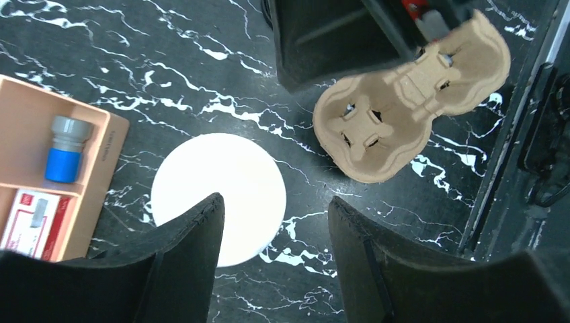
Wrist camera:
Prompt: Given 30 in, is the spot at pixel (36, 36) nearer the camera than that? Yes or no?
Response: Yes.

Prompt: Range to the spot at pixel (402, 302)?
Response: 2.4 in.

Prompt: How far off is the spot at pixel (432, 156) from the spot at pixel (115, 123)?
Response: 13.6 in.

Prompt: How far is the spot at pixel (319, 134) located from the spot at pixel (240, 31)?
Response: 6.0 in.

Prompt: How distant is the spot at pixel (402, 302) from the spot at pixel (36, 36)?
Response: 16.4 in.

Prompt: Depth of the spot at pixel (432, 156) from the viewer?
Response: 13.2 in.

